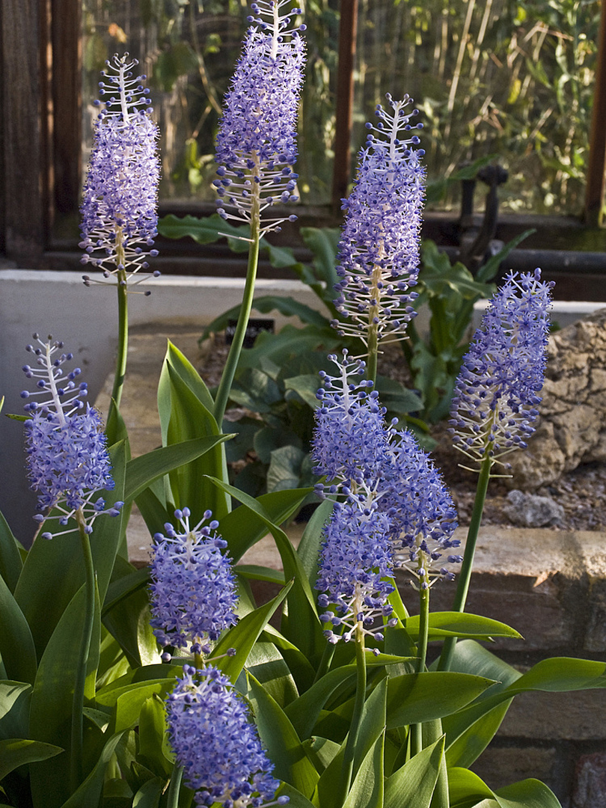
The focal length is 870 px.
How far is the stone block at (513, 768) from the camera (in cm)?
170.9
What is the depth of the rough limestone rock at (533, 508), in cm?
203.3
